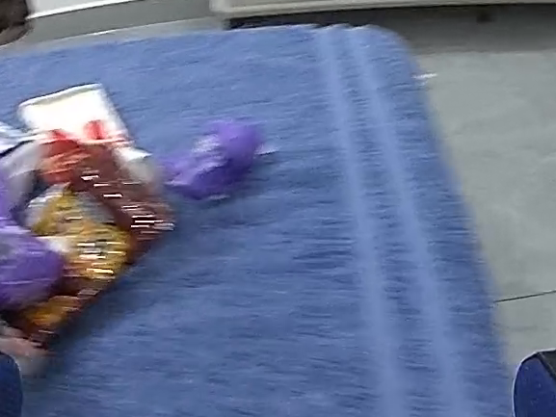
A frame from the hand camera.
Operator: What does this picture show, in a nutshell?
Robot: It's a blurry view of colourful shiny packets and purple items lying on a striped blue cloth.
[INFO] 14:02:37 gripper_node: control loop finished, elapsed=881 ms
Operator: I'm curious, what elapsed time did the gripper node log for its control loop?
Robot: 881 ms
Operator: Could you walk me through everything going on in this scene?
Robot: A blue cloth with lighter stripes near its right side is spread over a grey surface. A pile of shiny packets in red, brown, yellow and white sits at the left, with purple items in and beside the pile. The picture is blurry, and dark blue tips show at the bottom corners.
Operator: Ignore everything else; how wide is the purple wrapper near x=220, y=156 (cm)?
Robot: 3.6
